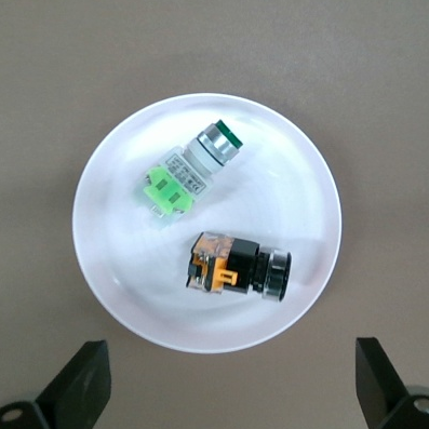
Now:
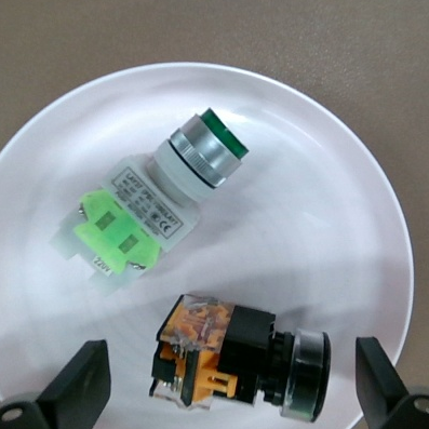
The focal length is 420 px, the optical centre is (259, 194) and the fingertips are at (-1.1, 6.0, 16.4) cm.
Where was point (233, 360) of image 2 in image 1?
[234, 264]
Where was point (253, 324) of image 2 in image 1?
[246, 246]
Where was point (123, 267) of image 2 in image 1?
[171, 211]
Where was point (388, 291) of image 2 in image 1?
[327, 229]
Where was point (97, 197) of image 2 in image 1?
[157, 170]
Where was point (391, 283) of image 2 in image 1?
[329, 225]
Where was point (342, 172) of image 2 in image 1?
[299, 157]
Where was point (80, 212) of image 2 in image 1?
[147, 179]
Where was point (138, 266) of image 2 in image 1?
[180, 211]
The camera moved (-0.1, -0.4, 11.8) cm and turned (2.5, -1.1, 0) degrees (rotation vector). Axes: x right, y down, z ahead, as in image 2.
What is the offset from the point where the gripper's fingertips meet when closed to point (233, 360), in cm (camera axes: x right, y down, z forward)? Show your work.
In image 1: (234, 264)
Lens distortion: small
Corrected for the turn = (234, 264) rotated by (-2.5, 1.1, 0) degrees = (242, 283)
Parallax in y = 283 − 360 = -77 px
Pixels from centre = 283 − 194 = 89 px
Depth = (focal length × move down − pixels from centre × move ahead) / parallax = (420 × (-0.4) − 89 × 11.8) / (-77) = (-168 − 1050.2) / (-77) = -1218.2 / (-77) = 15.8 cm
Right of the camera = (x − centre x) × depth / focal length = (233 − 259) × 15.8 / 420 = -1.0 cm
Down from the camera = (y − centre y) × depth / focal length = (360 − 194) × 15.8 / 420 = 6.2 cm
From the fingertips = (right, down, depth) − fingertips = (-1.0, 6.2, 15.8) − (-1.1, 6.0, 16.4) = (0.1, 0.2, -0.6) cm
Is that point where the fingertips would close? yes
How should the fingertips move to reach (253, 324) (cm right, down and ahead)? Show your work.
In image 1: (246, 246)
Lens distortion: small
Corrected for the turn = (246, 246) rotated by (-2.5, 1.1, 0) degrees = (254, 265)
Parallax in y = 265 − 324 = -59 px
Pixels from centre = 265 − 194 = 71 px
Depth = (focal length × move down − pixels from centre × move ahead) / parallax = (420 × (-0.4) − 71 × 11.8) / (-59) = (-168 − 837.8) / (-59) = -1005.8 / (-59) = 17.0 cm
Right of the camera = (x − centre x) × depth / focal length = (253 − 259) × 17.0 / 420 = -0.2 cm
Down from the camera = (y − centre y) × depth / focal length = (324 − 194) × 17.0 / 420 = 5.3 cm
From the fingertips = (right, down, depth) − fingertips = (-0.2, 5.3, 17.0) − (-1.1, 6.0, 16.4) = (0.9, -0.7, 0.6) cm
Is that point where the fingertips would close? maybe
